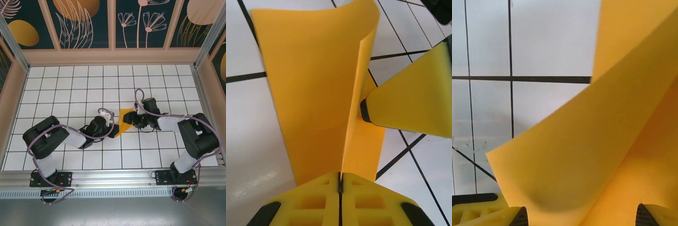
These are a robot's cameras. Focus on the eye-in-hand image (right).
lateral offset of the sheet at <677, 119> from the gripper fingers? right: 3.8 cm
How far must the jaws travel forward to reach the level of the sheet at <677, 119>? approx. 2.1 cm
